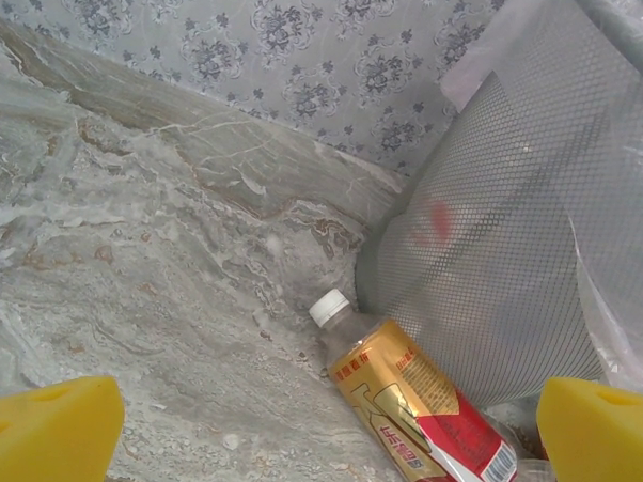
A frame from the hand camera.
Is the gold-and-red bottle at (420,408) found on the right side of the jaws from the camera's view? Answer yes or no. yes
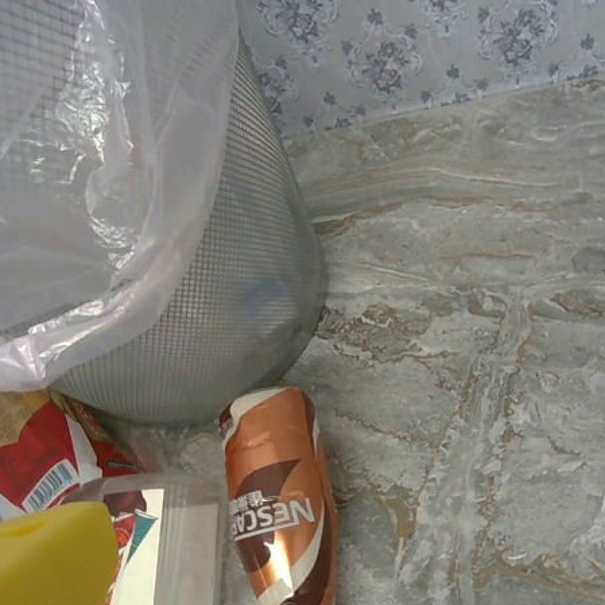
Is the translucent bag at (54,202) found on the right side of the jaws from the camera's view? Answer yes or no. no
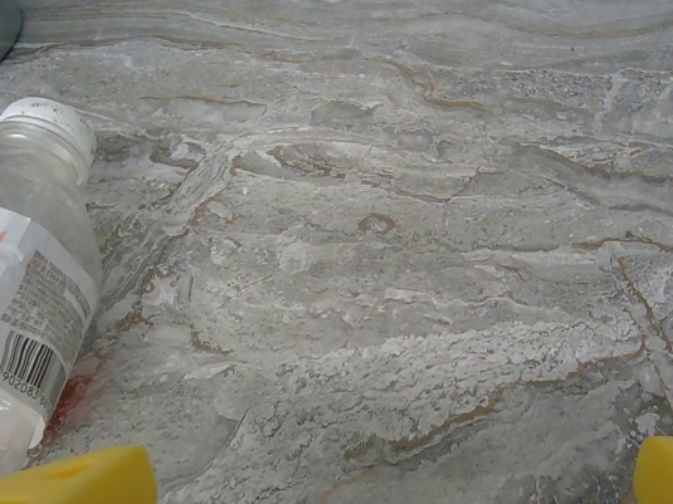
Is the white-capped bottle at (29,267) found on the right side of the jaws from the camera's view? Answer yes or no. no
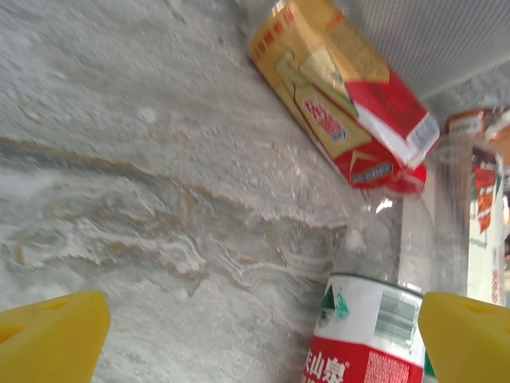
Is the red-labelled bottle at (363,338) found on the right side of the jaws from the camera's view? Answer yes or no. yes
